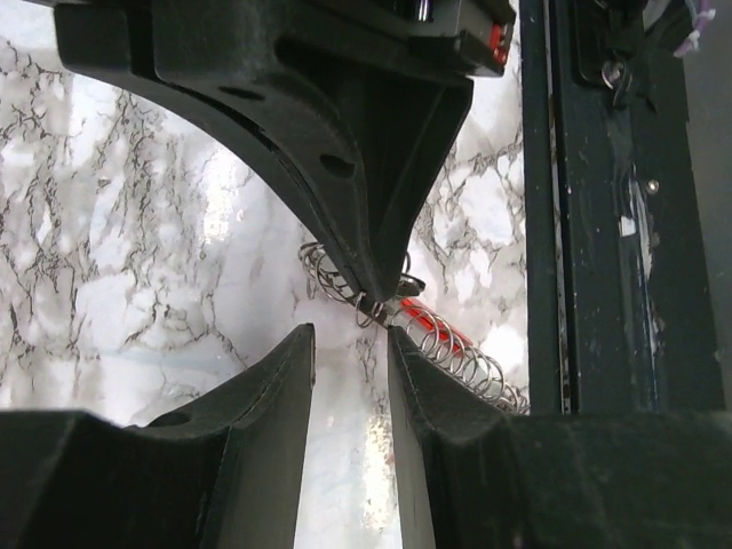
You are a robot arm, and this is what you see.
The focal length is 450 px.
Q: how far away is the spot at pixel <63, 165> from the camera in this shot
(Unit: inches)
A: 10.0 inches.
Q: How far does the camera sit from the spot at pixel <249, 193>, in inches?
A: 10.9 inches.
Q: I need to know if the spot at pixel <162, 224> is closer than 6.5 inches to the camera.
A: No.
